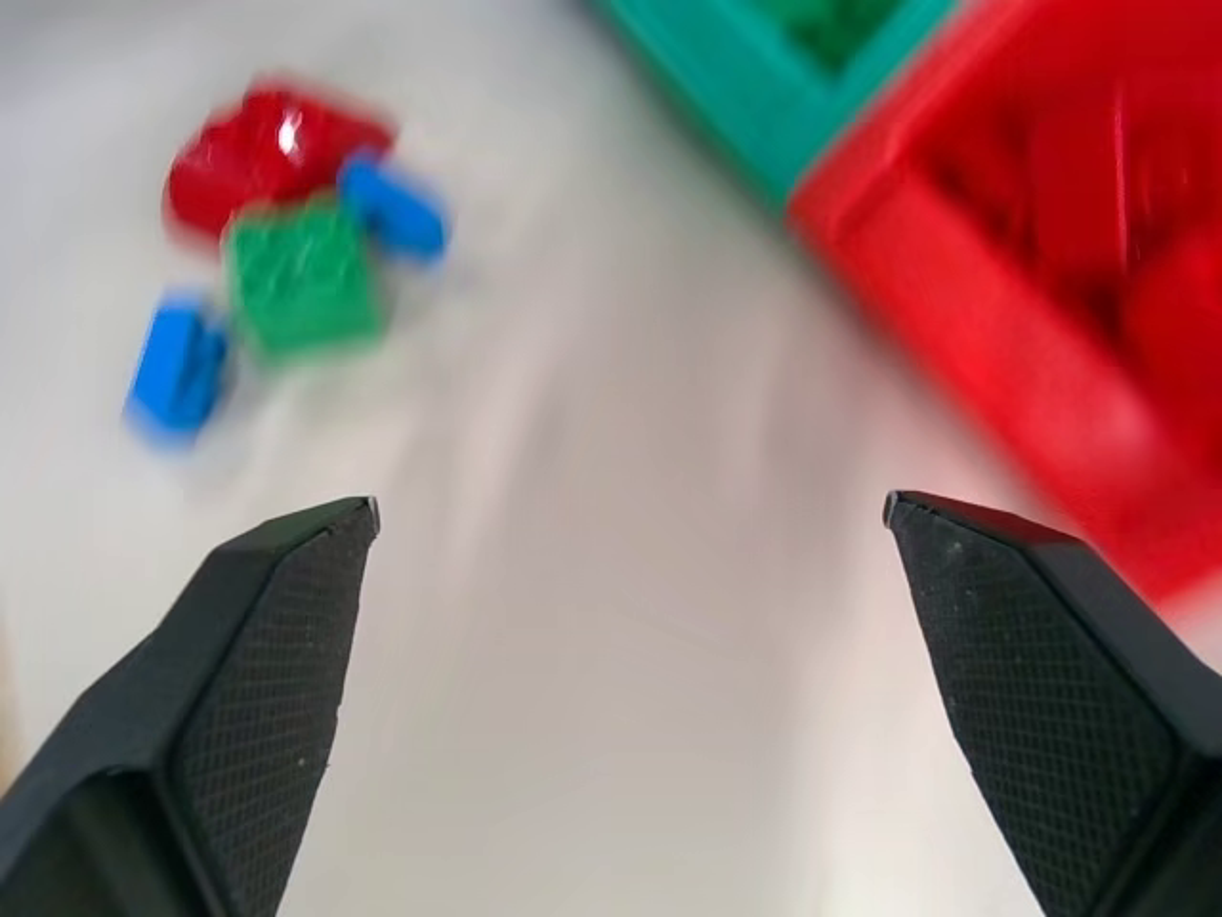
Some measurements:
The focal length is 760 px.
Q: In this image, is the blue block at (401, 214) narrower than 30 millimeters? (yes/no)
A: Yes.
